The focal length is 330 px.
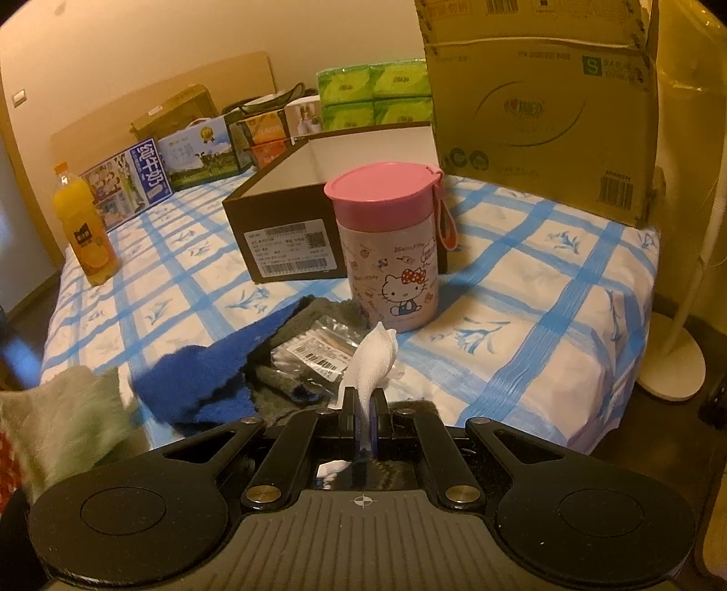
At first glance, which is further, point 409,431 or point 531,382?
point 531,382

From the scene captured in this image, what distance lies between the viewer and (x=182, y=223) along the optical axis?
0.695 m

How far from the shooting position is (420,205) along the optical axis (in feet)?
0.814

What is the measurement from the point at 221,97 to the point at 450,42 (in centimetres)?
162.6

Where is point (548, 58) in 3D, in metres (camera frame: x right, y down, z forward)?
(0.268, -0.369, 0.329)

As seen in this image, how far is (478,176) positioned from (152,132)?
1511mm

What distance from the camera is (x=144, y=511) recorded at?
4.4 centimetres

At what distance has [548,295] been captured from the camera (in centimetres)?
31.4

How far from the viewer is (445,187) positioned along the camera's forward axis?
56.9 centimetres

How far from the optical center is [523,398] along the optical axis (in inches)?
9.17

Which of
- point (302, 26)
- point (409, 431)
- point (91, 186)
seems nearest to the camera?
point (409, 431)

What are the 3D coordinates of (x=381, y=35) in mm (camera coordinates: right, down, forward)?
(79, -1121, 1020)

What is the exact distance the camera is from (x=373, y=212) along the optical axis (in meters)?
0.241

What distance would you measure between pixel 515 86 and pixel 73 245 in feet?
2.818

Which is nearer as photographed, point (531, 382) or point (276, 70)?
point (531, 382)

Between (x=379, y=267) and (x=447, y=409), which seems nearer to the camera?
(x=447, y=409)

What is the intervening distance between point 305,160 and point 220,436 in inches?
23.76

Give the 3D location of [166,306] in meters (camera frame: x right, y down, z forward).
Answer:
(-0.277, -0.012, 0.427)

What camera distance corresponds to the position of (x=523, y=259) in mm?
369

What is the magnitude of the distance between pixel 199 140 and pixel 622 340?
3.718 feet

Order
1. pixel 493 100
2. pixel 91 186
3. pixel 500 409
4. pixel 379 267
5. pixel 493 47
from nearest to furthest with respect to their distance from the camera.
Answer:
1. pixel 500 409
2. pixel 379 267
3. pixel 493 47
4. pixel 493 100
5. pixel 91 186

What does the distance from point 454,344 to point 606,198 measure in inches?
14.66

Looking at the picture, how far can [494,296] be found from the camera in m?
0.331
